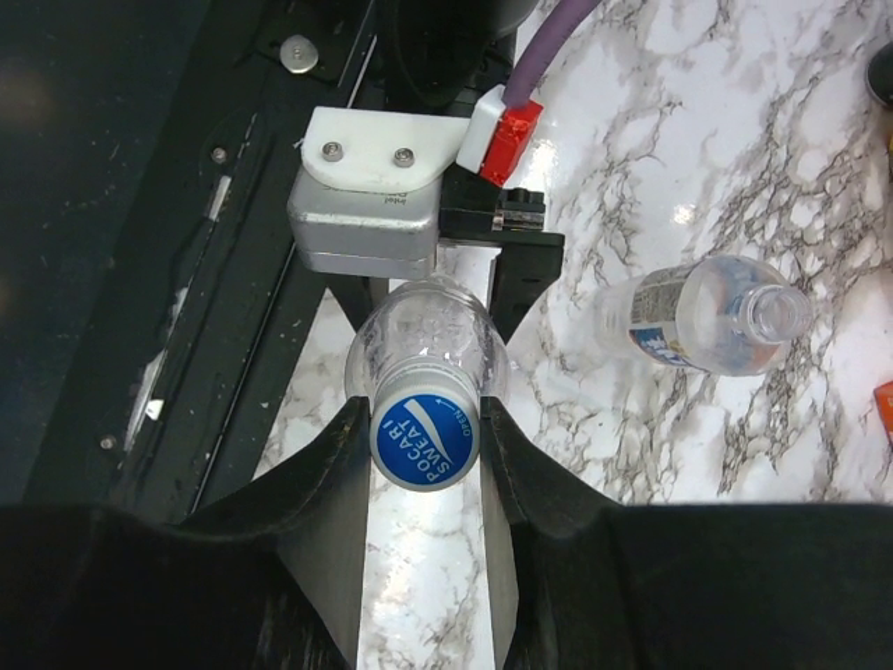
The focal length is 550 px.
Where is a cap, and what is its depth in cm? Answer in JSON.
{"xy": [426, 443], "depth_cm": 12.9}
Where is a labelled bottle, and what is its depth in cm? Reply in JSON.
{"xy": [723, 314], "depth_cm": 29.6}
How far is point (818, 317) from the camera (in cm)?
48.1
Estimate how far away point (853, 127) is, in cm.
48.1
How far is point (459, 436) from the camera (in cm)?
13.0
